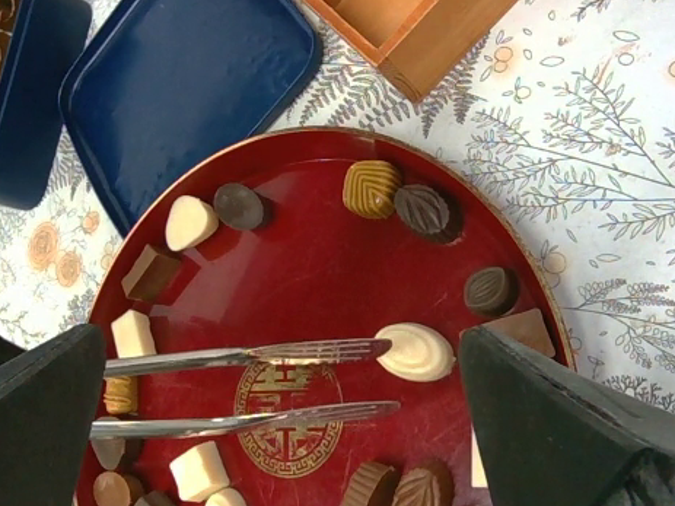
### how much deeper in the frame is point x=646, y=391 than point x=31, y=483
~159 mm

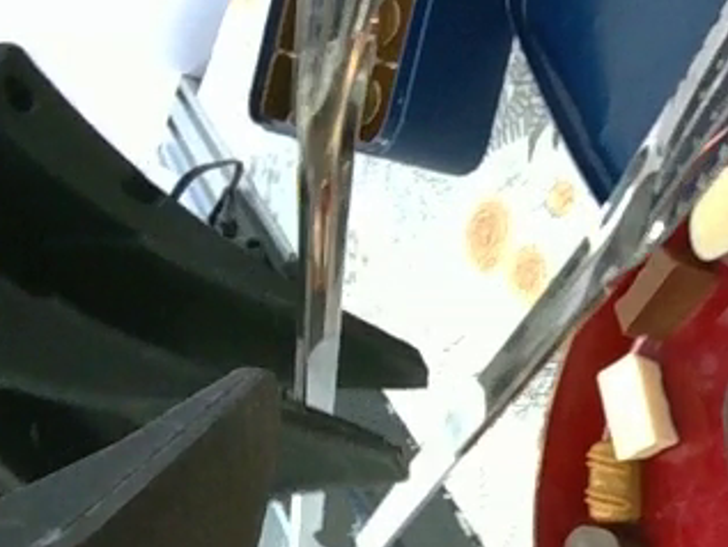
### how much deeper in the frame is point x=198, y=49 than point x=239, y=127
~133 mm

